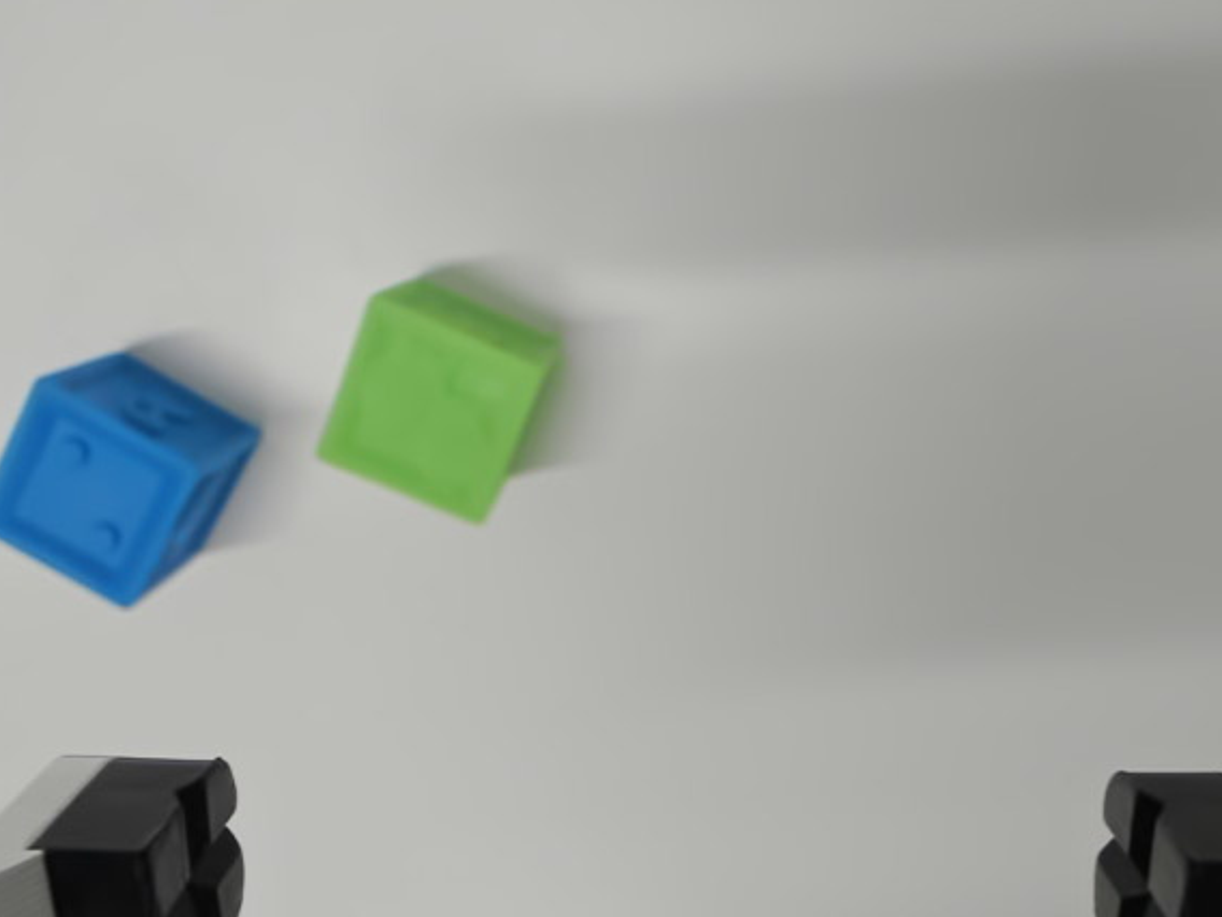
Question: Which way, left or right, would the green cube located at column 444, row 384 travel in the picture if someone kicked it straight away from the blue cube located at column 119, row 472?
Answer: right

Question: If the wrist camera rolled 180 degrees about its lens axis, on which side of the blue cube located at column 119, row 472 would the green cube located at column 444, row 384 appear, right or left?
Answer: left

